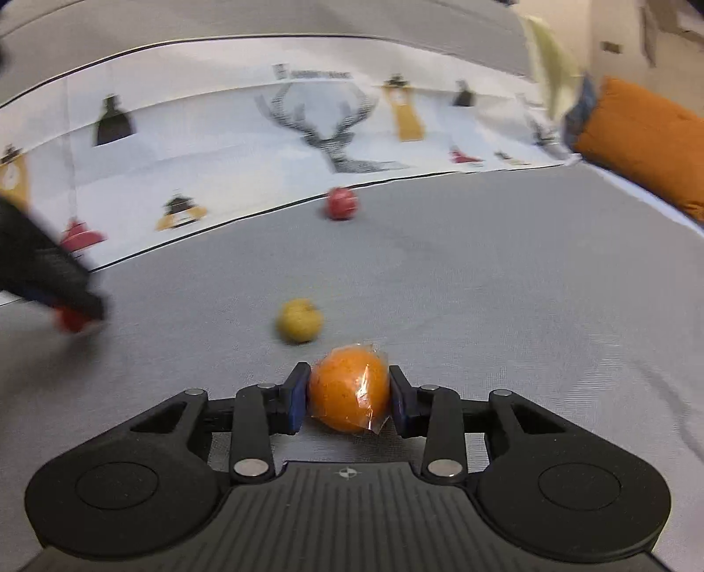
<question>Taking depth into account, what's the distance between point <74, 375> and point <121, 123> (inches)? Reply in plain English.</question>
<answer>I get 12.5 inches.</answer>
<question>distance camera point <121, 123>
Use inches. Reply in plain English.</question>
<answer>Estimated at 11.5 inches.</answer>
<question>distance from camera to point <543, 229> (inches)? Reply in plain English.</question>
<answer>Close to 12.4 inches.</answer>
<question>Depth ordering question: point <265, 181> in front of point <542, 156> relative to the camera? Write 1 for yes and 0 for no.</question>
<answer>1</answer>
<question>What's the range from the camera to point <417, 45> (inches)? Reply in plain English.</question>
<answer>18.0 inches, roughly.</answer>
